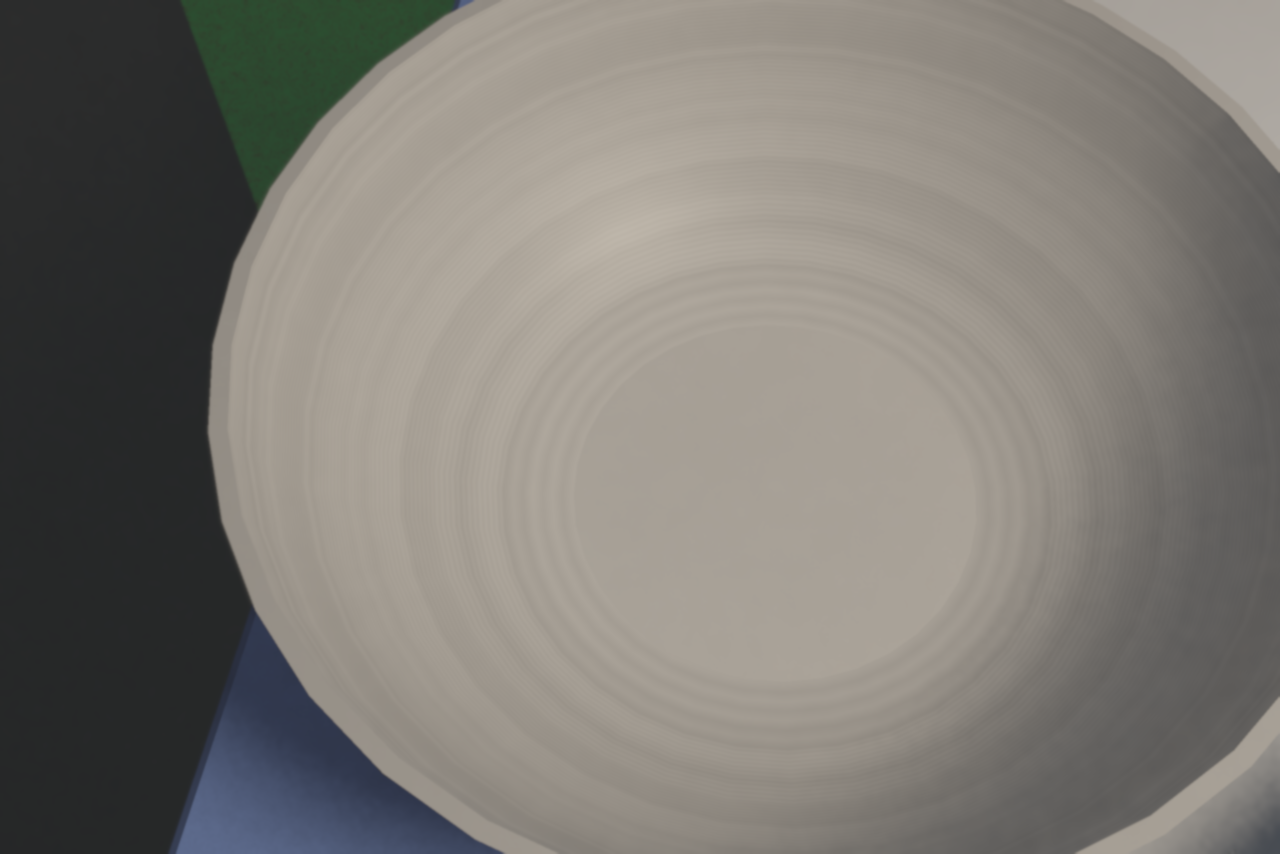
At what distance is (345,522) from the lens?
0.28 m

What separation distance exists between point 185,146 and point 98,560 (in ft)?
0.61

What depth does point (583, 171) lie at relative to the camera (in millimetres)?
322

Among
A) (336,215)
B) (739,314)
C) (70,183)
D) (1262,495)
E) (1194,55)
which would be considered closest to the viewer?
(1262,495)

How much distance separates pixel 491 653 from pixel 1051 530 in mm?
105

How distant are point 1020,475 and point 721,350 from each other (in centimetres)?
6.3

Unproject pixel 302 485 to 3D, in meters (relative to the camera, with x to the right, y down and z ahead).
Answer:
(-0.057, 0.010, 0.271)

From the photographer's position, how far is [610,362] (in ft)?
1.05

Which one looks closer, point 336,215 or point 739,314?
point 336,215

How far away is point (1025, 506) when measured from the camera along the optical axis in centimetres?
30.1

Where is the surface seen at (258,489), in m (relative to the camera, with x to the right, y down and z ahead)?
(-0.061, 0.010, 0.256)

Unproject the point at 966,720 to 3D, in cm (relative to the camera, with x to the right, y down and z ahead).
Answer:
(5.6, 5.0, 27.6)

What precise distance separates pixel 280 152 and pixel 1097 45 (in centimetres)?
130.2

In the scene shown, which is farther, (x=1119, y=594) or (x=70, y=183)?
(x=70, y=183)

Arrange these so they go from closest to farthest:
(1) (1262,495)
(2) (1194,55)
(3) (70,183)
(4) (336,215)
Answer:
(1) (1262,495), (4) (336,215), (2) (1194,55), (3) (70,183)

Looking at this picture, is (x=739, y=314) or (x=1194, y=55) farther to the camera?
(x=1194, y=55)

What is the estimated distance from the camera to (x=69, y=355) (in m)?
0.63

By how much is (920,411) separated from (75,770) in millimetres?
508

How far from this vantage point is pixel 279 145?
151.7cm

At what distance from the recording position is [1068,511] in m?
0.30

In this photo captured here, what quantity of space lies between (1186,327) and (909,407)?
0.05m

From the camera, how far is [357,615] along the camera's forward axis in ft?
0.86

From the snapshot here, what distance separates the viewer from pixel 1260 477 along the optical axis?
0.27 metres
